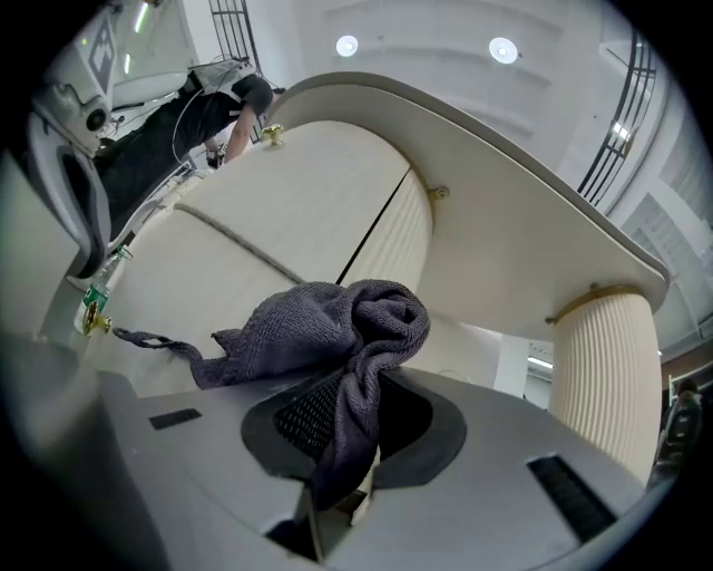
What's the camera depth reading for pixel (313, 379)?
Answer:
I'd say 3.0 in.
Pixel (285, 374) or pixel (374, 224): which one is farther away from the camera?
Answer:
Pixel (374, 224) is further.
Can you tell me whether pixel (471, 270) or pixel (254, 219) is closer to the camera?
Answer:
Closer: pixel (254, 219)
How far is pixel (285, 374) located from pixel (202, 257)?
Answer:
I get 3.4 in.
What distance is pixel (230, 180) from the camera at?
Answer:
Roughly 4.1 in.
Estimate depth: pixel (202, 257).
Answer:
Maybe 3.2 in.
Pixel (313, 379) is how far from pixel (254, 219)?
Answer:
About 4.0 in.
